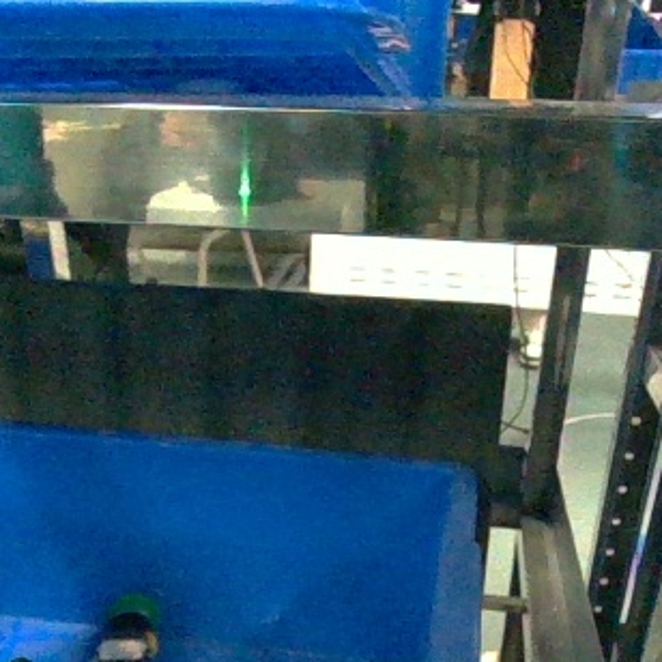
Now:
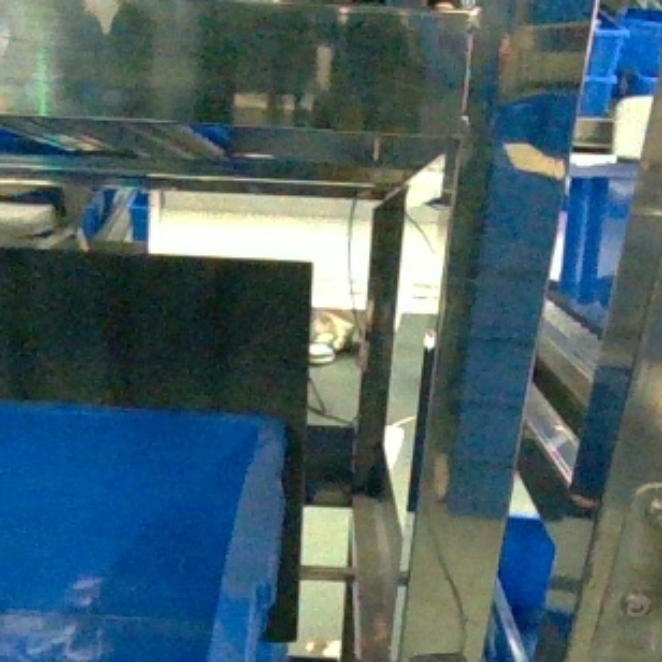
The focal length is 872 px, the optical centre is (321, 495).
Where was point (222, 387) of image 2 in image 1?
[412, 433]
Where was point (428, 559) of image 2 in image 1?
out of view
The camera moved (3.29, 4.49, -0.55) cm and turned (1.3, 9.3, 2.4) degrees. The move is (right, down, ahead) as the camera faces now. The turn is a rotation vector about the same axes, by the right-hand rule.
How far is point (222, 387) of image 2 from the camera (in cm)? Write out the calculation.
Match in image 1: (412, 433)
Lens distortion: small
With the camera's turn undone = (412, 433) rotated by (-1.3, -9.3, -2.4) degrees = (268, 452)
Disparity in y = 452 - 387 = 65 px
Pixels from centre = 452 - 495 = -43 px
Depth = (focal length * move down - pixels from centre * move ahead) / disparity = (872 * 4.49 - (-43) * (-0.55)) / 65 = (3915.28 - 23.65) / 65 = 3891.63 / 65 = 59.9 cm
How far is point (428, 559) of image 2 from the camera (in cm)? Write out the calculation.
Match in image 1: out of view, so can't triangulate
Depth by eye ≈ 36.8 cm
